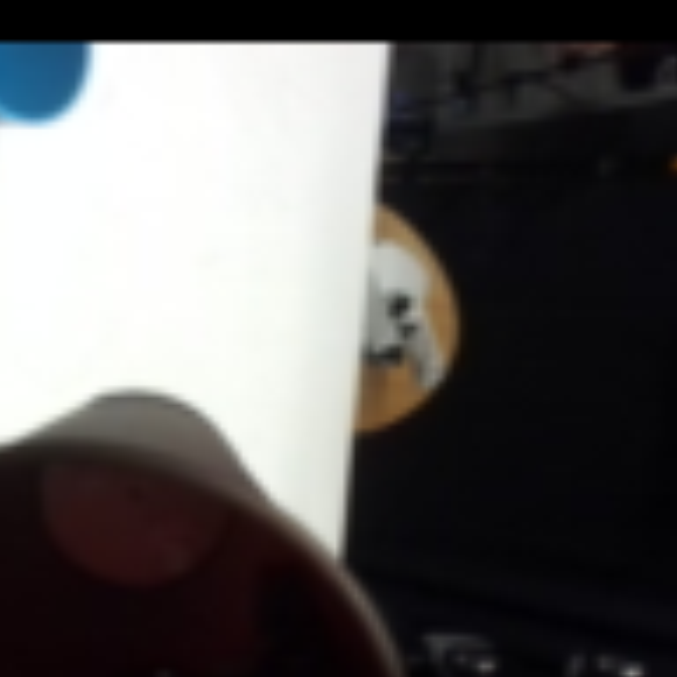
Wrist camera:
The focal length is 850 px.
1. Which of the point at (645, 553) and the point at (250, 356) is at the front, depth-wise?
the point at (250, 356)
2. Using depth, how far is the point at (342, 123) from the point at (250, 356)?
Straight line: 8.4 inches.
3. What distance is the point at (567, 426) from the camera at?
The camera is 75.1 inches from the point at (567, 426).
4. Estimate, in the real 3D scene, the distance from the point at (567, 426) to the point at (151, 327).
Looks like 58.9 inches.
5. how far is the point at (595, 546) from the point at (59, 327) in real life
Roughly 61.1 inches in a straight line.
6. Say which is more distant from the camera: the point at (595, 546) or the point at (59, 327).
The point at (595, 546), it's more distant.
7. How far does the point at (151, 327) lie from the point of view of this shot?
Looks like 21.6 inches.
